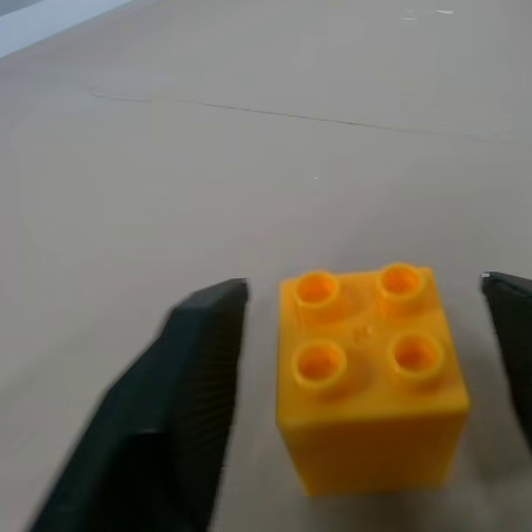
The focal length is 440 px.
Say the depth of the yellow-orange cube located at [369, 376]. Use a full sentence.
The yellow-orange cube located at [369, 376] is at a depth of 76 mm.
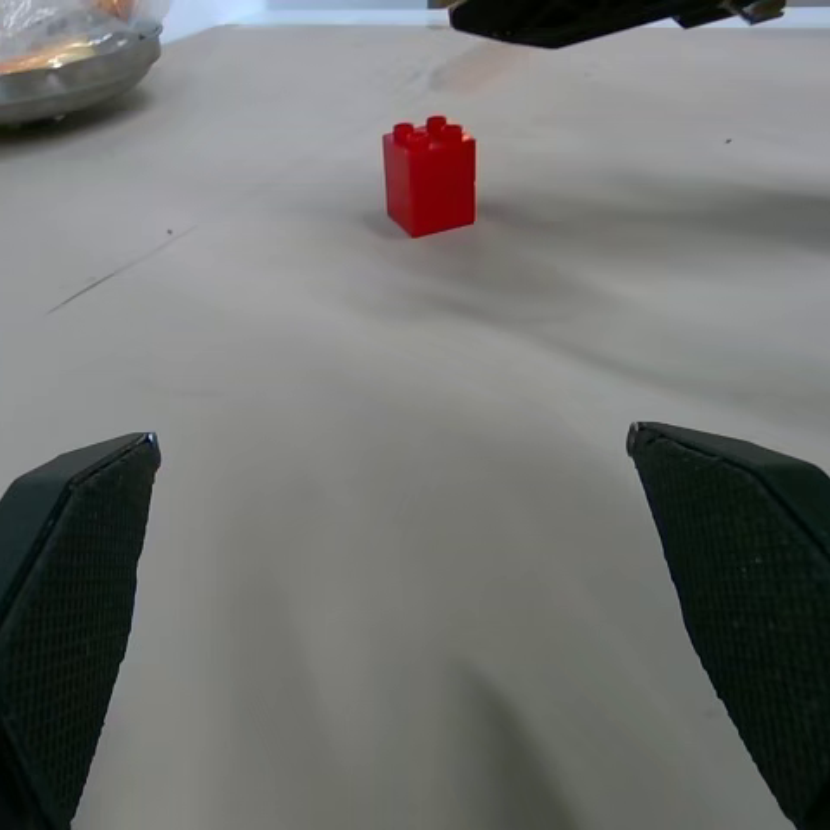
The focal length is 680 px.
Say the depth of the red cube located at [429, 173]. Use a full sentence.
The red cube located at [429, 173] is at a depth of 272 mm.
